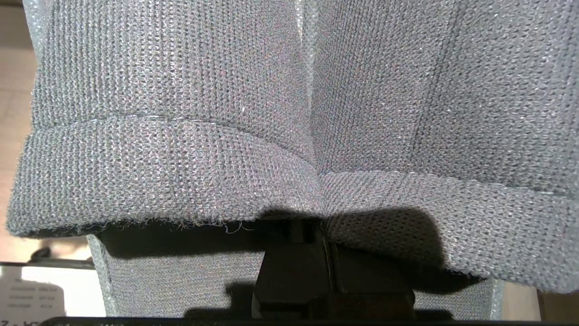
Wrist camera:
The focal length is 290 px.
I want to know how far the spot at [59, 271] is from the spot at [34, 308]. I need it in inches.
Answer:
~1.9 inches
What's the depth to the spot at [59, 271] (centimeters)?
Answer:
~37.2 centimeters
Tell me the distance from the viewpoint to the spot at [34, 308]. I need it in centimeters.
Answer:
~36.1 centimeters
